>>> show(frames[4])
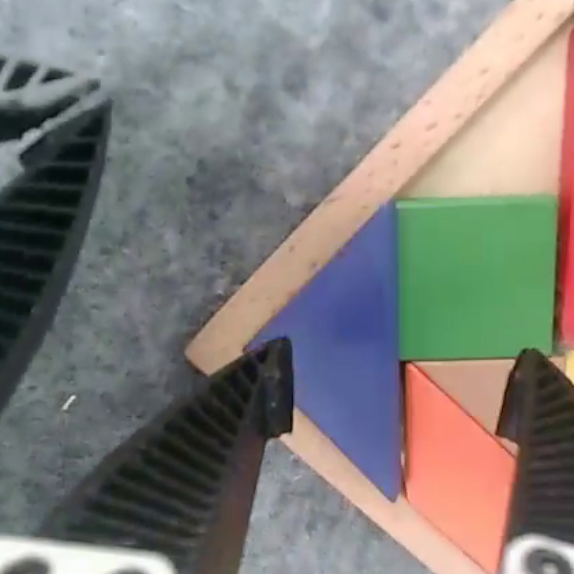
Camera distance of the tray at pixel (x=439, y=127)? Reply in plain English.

The tray at pixel (x=439, y=127) appears at a camera distance of 5.2 inches.

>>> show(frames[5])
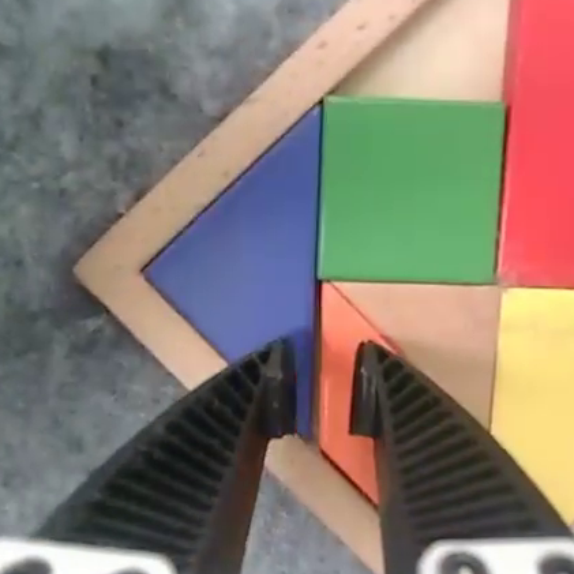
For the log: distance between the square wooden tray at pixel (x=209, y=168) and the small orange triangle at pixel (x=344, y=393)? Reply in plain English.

Going straight from the square wooden tray at pixel (x=209, y=168) to the small orange triangle at pixel (x=344, y=393) covers 2.1 inches.

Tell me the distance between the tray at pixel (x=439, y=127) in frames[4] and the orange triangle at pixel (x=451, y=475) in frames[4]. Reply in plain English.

The direct distance between the tray at pixel (x=439, y=127) in frames[4] and the orange triangle at pixel (x=451, y=475) in frames[4] works out to 3.1 inches.

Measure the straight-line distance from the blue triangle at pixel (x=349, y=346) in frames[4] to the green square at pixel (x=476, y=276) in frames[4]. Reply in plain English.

The 3D distance between the blue triangle at pixel (x=349, y=346) in frames[4] and the green square at pixel (x=476, y=276) in frames[4] comes to 1.3 inches.

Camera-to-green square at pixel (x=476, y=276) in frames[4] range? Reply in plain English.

The distance from the camera to the green square at pixel (x=476, y=276) in frames[4] is 5.4 inches.

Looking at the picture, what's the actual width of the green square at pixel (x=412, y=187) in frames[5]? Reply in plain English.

The breadth of the green square at pixel (x=412, y=187) in frames[5] is about 1.4 inches.

